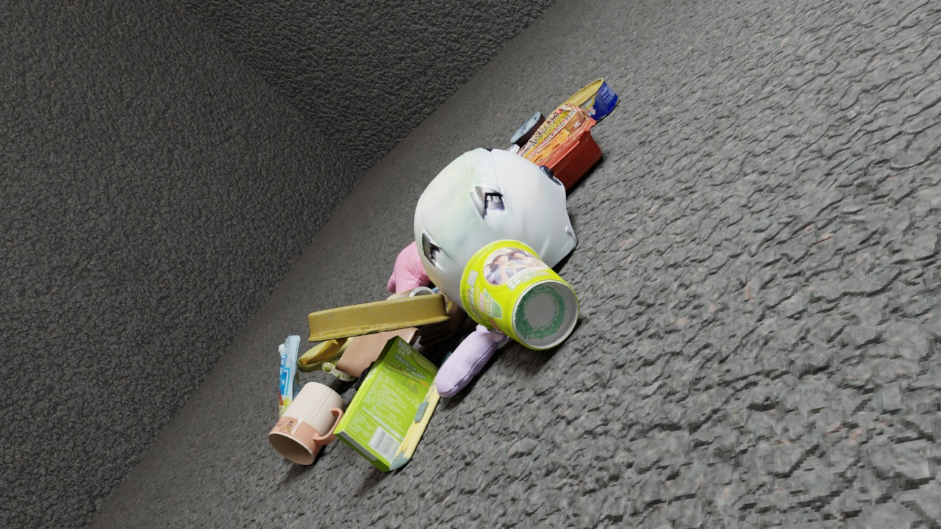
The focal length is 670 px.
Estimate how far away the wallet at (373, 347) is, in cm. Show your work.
Opposite edges: (344, 372), (414, 328)
True span ≈ 13.5 cm
Apparent span = √((414 - 344)² + (372 - 328)²) = 83 px
Depth = focal length · true span / apparent span = 670 · 13.5 / 83 = 109.0 cm
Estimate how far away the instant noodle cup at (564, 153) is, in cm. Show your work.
Opposite edges: (583, 109), (535, 164)
True span ≈ 11.7 cm
Apparent span = √((583 - 535)² + (164 - 109)²) = 73 px
Depth = focal length · true span / apparent span = 670 · 11.7 / 73 = 107.4 cm
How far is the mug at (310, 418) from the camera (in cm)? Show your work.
Opposite edges: (333, 390), (285, 458)
True span ≈ 13.3 cm
Apparent span = √((333 - 285)² + (458 - 390)²) = 83 px
Depth = focal length · true span / apparent span = 670 · 13.3 / 83 = 107.4 cm
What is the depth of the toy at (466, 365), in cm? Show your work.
Opposite edges: (497, 332), (440, 396)
True span ≈ 10.7 cm
Apparent span = √((497 - 440)² + (396 - 332)²) = 86 px
Depth = focal length · true span / apparent span = 670 · 10.7 / 86 = 83.4 cm
